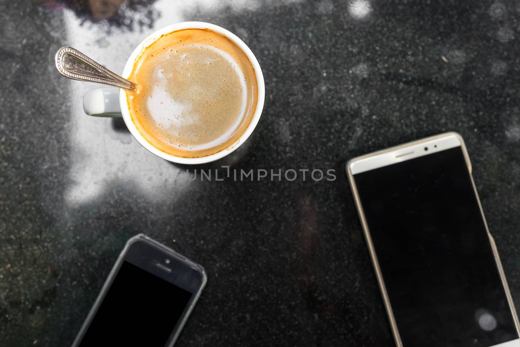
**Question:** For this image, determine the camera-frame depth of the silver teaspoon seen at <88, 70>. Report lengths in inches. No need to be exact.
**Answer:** about 11 in

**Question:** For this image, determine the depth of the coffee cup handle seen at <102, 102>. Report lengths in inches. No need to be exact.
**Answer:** about 12 in

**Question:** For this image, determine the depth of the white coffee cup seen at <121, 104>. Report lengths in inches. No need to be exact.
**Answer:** about 12 in

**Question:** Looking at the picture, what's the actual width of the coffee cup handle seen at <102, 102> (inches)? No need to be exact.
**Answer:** about 1 in

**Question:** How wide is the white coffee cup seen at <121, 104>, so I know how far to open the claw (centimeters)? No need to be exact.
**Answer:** about 9 cm

